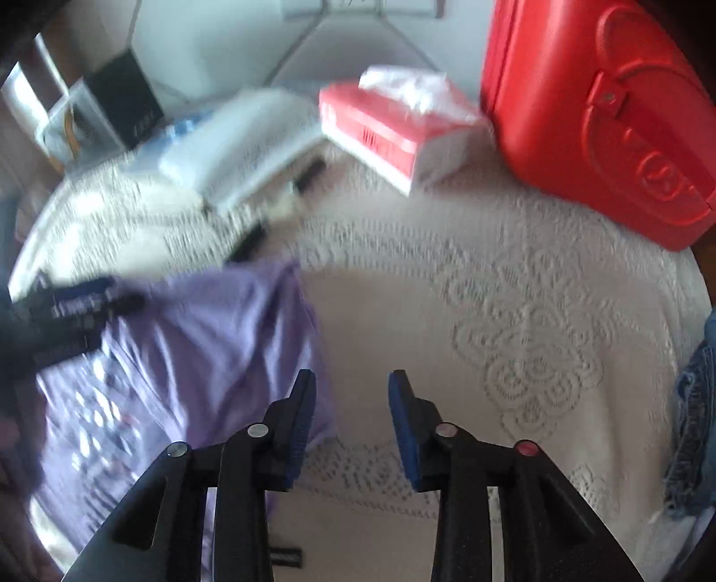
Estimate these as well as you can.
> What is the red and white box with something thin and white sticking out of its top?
It is a box of tissues.
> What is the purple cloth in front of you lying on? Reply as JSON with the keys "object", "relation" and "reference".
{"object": "purple cloth", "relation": "on", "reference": "cream patterned tablecloth"}
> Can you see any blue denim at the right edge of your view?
Yes, some blue denim.
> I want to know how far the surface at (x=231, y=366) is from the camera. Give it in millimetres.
about 153 millimetres
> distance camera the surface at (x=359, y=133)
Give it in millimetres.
about 186 millimetres
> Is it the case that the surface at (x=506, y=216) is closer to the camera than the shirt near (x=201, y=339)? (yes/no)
no
